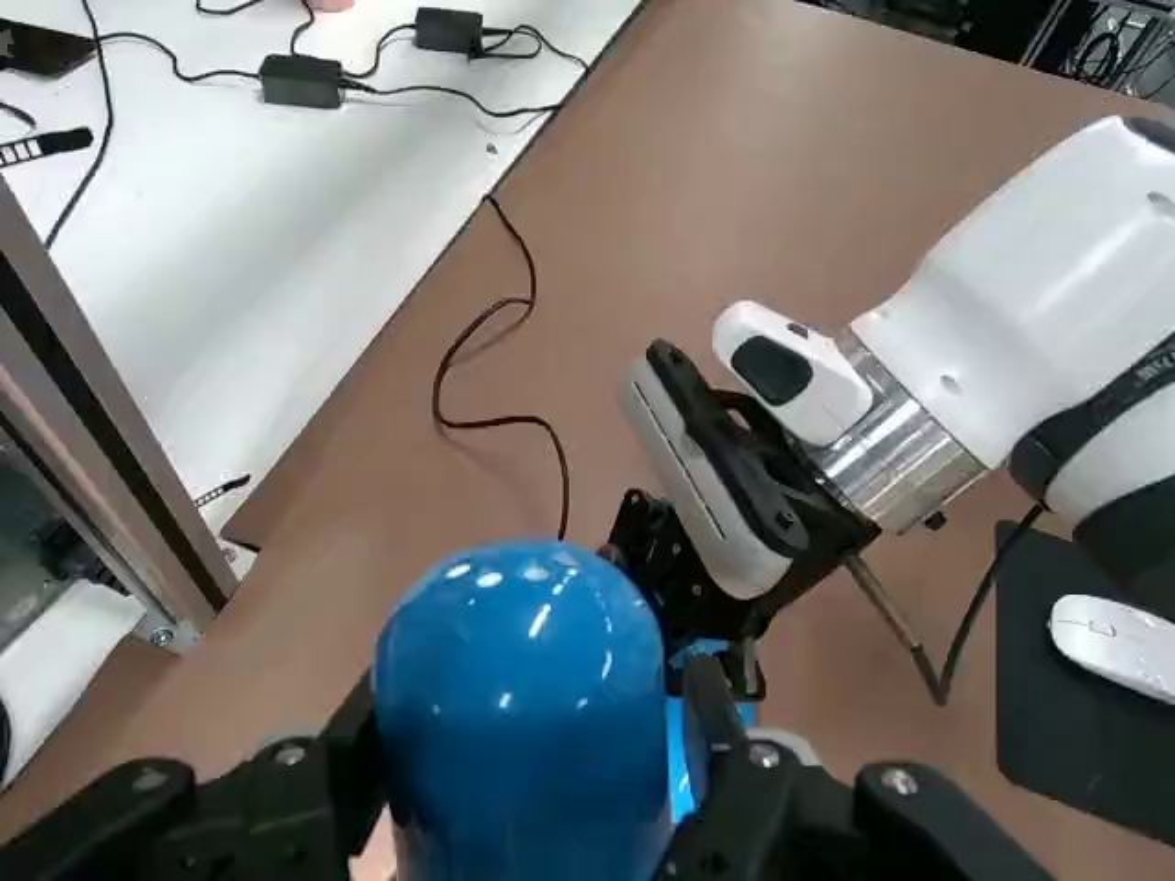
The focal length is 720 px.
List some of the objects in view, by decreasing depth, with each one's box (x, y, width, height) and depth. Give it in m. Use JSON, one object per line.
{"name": "black power adapter", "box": [413, 7, 70, 50], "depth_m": 0.925}
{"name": "black power adapter", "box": [259, 55, 84, 53], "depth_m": 0.807}
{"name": "white computer mouse", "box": [1048, 595, 127, 110], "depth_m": 0.478}
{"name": "black mouse pad", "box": [997, 530, 178, 314], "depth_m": 0.457}

